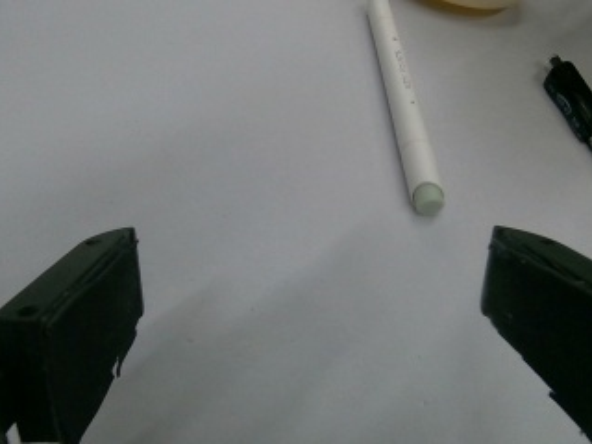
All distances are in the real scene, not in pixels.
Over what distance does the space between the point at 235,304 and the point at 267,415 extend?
3.4 cm

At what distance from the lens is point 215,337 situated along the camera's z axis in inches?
4.78

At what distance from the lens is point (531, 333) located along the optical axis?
0.082 meters

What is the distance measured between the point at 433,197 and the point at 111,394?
12.7 centimetres

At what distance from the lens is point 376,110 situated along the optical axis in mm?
191

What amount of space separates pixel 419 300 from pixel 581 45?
0.223 meters

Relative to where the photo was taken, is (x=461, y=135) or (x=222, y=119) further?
(x=461, y=135)

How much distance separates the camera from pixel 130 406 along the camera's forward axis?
0.351ft

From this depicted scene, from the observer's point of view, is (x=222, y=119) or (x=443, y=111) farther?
(x=443, y=111)

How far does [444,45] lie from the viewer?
233 mm

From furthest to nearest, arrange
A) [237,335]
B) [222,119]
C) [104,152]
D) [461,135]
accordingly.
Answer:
[461,135] > [222,119] > [104,152] > [237,335]

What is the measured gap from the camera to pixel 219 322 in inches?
4.88

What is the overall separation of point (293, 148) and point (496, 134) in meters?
0.101

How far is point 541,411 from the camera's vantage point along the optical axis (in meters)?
0.128

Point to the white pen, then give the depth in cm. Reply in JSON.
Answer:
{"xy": [406, 111], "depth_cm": 17.8}

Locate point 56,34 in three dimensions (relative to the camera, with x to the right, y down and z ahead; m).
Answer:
(-0.115, -0.090, 0.183)

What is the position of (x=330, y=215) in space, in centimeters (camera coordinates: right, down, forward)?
(1.3, -0.2, 15.4)

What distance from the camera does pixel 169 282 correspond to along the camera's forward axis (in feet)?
0.420
